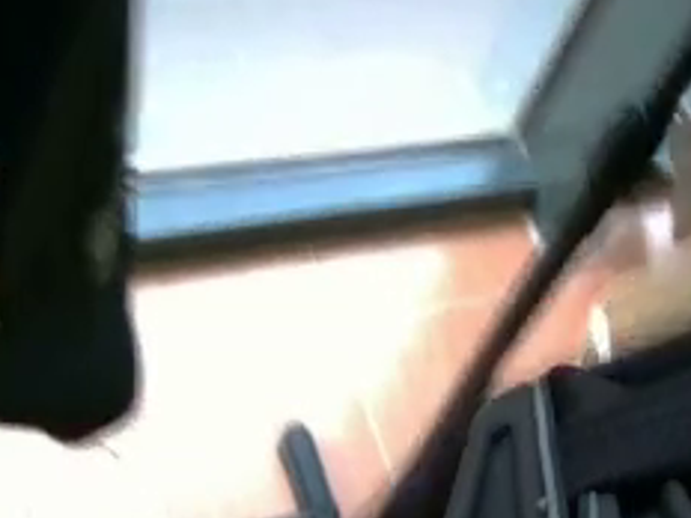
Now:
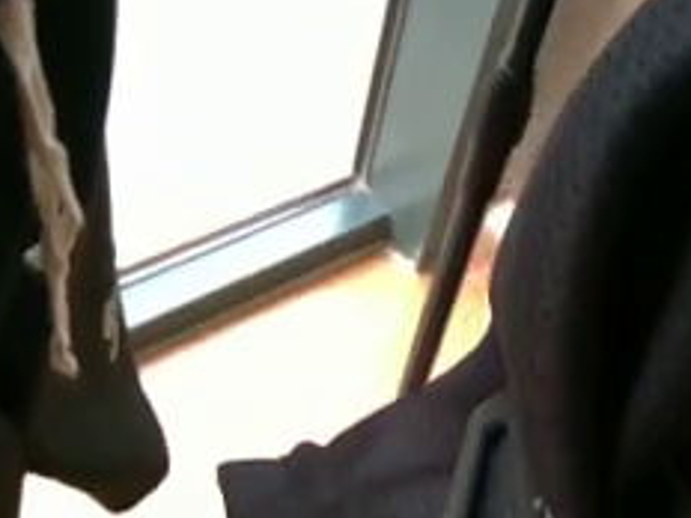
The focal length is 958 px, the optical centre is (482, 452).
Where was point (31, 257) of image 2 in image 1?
out of view
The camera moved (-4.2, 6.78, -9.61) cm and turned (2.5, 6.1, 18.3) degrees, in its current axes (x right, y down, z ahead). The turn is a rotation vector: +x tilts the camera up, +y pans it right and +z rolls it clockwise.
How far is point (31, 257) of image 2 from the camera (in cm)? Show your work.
In image 1: out of view, so can't triangulate
Estimated depth ≈ 34.2 cm
